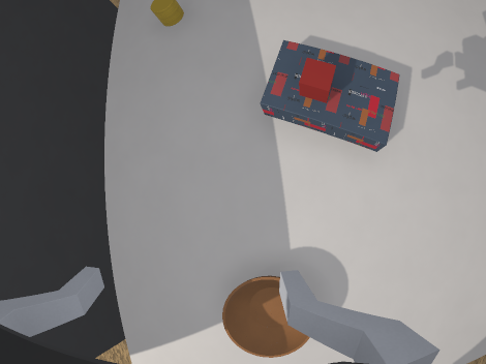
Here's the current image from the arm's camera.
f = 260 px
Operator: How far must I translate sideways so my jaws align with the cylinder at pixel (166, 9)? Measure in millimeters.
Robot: Roughly 88 mm to the left for the cylinder at pixel (166, 9).
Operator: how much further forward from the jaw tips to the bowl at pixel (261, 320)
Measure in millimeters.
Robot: About 170 mm.
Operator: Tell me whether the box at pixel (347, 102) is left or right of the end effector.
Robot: Right, as far as I can tell.
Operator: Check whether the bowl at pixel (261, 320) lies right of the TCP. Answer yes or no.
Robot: yes
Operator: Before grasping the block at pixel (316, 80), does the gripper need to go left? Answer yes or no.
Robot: no
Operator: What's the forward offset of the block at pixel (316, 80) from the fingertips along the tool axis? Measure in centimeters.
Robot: 17.6 cm from the fingertips.
